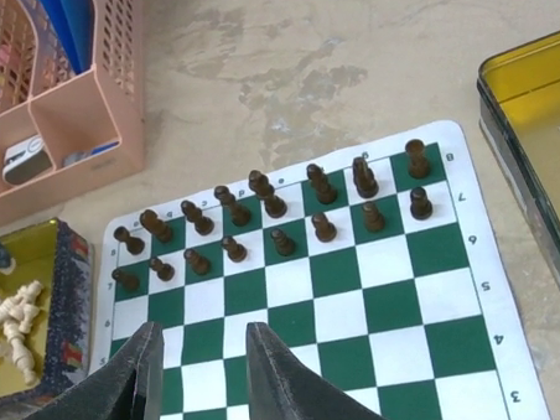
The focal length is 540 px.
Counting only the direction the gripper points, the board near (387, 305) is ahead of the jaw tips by 5.5 inches.
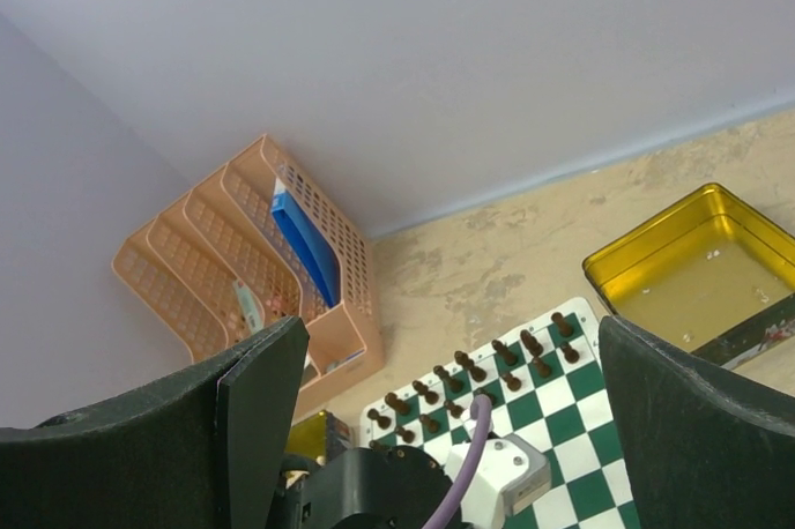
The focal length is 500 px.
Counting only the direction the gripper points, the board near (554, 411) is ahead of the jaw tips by 5.2 inches.
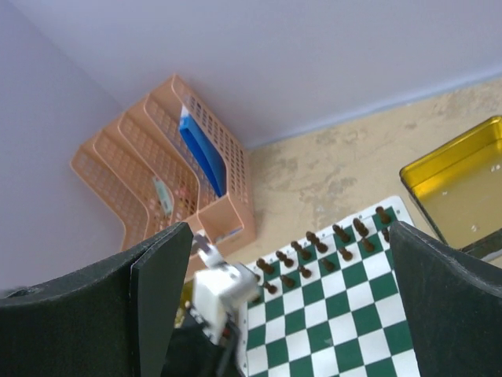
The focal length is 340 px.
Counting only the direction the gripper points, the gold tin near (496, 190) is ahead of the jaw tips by 8.7 inches.
